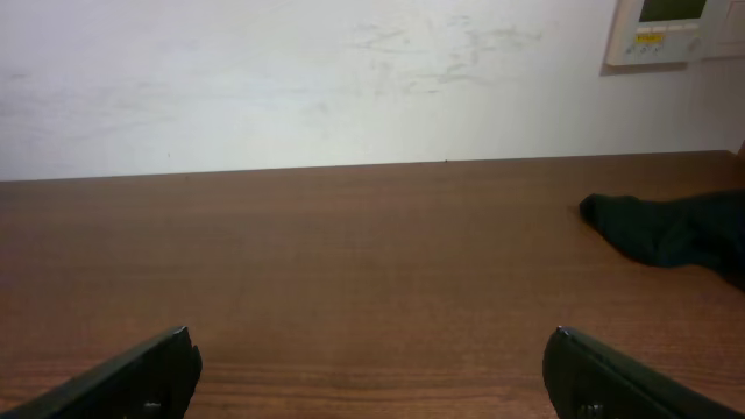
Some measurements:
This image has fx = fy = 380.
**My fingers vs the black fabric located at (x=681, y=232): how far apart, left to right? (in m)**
Probably 0.307 m to the right.

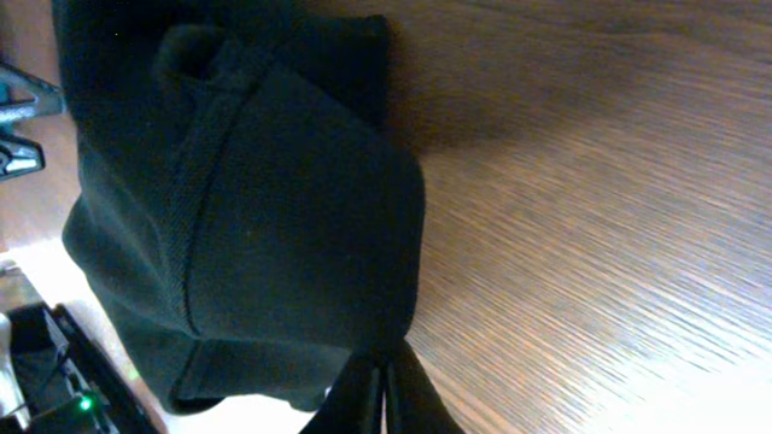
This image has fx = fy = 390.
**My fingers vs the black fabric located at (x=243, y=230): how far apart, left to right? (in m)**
Probably 0.034 m to the left.

